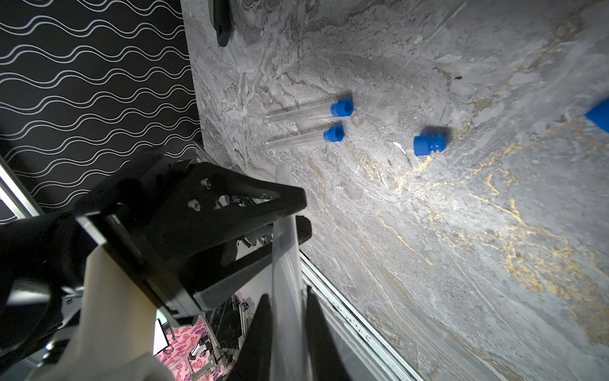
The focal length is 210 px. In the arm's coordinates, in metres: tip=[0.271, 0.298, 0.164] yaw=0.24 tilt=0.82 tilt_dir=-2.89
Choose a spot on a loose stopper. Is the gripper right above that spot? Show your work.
Loose stopper: at (428, 142)
Spot straight below the gripper: (425, 189)
Gap right in the picture ≈ -0.004 m
Gap up in the picture ≈ 0.042 m
Picture right, in the arm's axes = (cos(yaw), sin(yaw)) = (cos(0.24), sin(0.24)) = (0.971, 0.238)
Picture up, in the arm's axes = (-sin(yaw), cos(yaw)) = (-0.238, 0.971)
Move = gap right × picture right + gap up × picture up = -0.004 × (0.971, 0.238) + 0.042 × (-0.238, 0.971) = (-0.014, 0.040) m
New position = tip + move = (0.271, 0.298) + (-0.014, 0.040) = (0.257, 0.338) m
Length of the move = √((-0.014)² + 0.040²) = 0.042 m
Lined up (within 0.02 m)? 0.042 ≥ 0.02, so no
